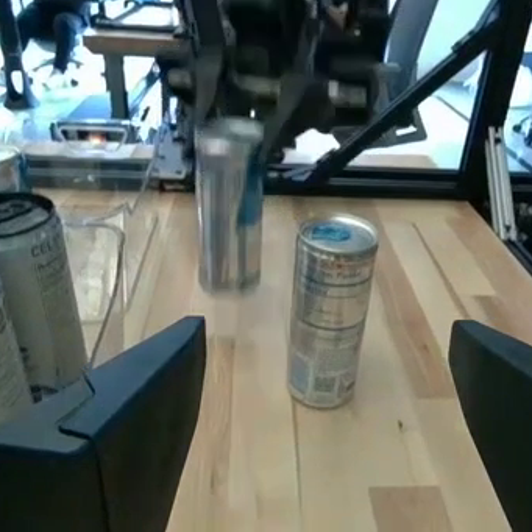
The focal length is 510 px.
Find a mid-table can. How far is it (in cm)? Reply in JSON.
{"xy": [336, 314], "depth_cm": 33.2}
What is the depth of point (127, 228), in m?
0.585
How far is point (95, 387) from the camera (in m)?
0.073
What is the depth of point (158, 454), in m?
0.079
